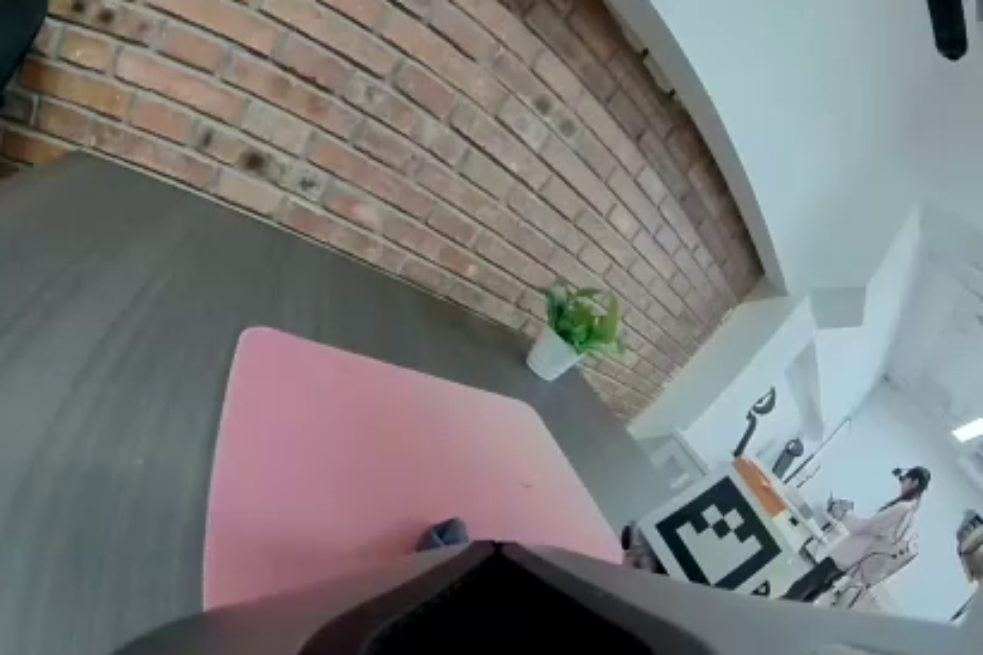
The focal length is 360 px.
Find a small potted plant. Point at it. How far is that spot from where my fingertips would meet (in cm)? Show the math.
Where the fingertips would meet: pixel (518, 540), depth ~ 11.0 cm
Small potted plant: pixel (579, 316), depth ~ 74.2 cm
Forward = object depth - fingertip depth = 74.2 - 11.0 = 63.2 cm
Right of the fingertips ~ 17.5 cm
Down from the fingertips ~ -17.6 cm
Distance = sqrt(forward**2 + right**2 + down**2) = sqrt(63.2**2 + 17.5**2 + (-17.6)**2) = 67.9 cm
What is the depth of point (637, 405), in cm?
143.1
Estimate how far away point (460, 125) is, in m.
0.574
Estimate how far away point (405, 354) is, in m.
0.497
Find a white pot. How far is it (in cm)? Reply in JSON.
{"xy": [548, 359], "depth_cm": 75.2}
